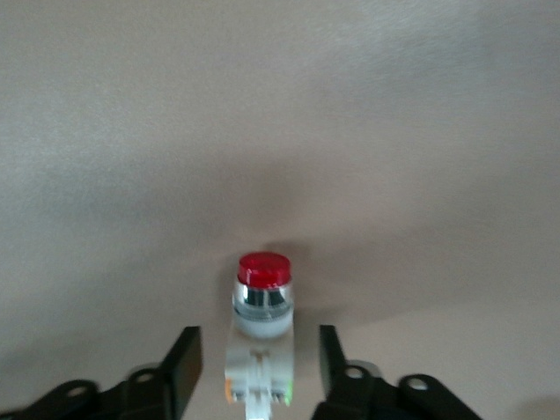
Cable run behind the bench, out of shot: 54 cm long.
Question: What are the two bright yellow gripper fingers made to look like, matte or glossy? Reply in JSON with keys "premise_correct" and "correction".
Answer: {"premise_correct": false, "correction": "The gripper fingers are black, not bright yellow."}

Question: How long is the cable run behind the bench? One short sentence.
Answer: The cable run behind the bench is 54 cm long.

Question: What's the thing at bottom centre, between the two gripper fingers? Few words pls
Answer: a push button switch

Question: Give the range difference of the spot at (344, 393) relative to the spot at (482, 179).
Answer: About -56 millimeters.

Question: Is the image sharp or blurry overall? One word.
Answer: Blurry

